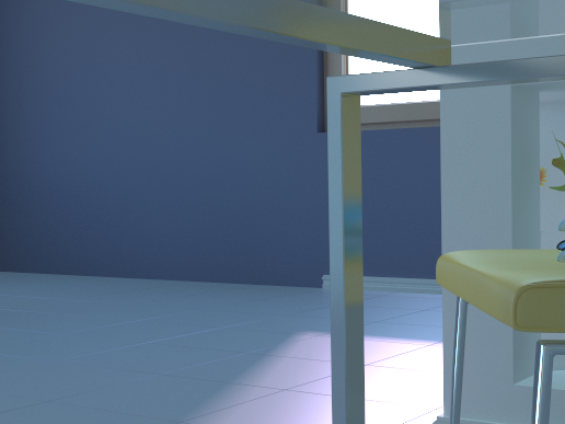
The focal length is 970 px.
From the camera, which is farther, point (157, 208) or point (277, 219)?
point (157, 208)

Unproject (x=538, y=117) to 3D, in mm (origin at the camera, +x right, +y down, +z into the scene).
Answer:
(445, -164, 1671)

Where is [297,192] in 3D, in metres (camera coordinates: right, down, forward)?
(0.07, -0.09, 4.53)

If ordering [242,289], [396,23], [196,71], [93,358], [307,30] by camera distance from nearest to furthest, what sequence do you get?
[307,30]
[396,23]
[93,358]
[242,289]
[196,71]

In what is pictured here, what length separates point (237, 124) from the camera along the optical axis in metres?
4.73

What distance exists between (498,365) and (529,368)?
0.08m

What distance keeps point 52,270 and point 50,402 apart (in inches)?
138

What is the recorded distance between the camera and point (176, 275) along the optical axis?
16.4ft

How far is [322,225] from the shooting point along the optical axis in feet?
14.6

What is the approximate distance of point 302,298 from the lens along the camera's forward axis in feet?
13.3

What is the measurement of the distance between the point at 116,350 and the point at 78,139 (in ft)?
9.01

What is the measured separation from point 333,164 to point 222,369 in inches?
67.7

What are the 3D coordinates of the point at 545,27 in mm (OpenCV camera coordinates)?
(203, -142, 741)

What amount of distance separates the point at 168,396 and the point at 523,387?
901mm

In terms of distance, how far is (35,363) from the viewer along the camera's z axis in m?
2.65

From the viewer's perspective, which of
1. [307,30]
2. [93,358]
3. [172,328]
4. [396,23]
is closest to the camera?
[307,30]

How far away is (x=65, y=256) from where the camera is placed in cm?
548

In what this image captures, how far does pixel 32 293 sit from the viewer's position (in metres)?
4.53

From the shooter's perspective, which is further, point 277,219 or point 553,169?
point 277,219

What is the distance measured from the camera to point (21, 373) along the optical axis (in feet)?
8.24

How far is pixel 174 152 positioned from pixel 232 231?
1.78 feet

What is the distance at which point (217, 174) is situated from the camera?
4.81 m

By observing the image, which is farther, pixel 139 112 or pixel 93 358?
pixel 139 112
